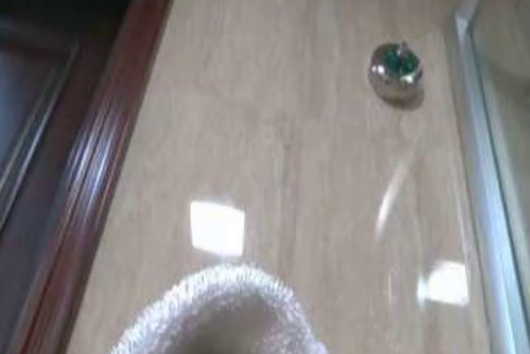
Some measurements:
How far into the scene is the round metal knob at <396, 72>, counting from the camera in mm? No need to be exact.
From the look of it, the round metal knob at <396, 72> is 823 mm from the camera.
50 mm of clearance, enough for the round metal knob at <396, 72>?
Nope
